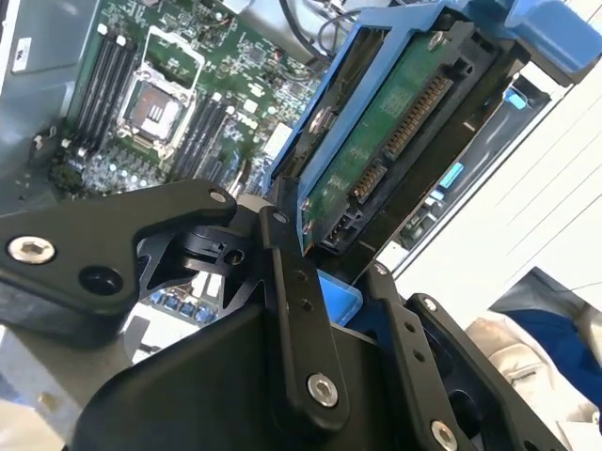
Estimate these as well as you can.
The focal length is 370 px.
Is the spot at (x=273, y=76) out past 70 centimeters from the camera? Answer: no
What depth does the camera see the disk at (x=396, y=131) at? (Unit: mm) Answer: approximately 109 millimeters
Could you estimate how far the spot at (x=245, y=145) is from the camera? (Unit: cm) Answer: approximately 48.5 centimeters
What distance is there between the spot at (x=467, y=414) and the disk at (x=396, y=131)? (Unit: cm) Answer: approximately 7.9 centimeters
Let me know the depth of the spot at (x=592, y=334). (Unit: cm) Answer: approximately 104.9 centimeters
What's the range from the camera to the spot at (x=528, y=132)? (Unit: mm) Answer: approximately 326 millimeters
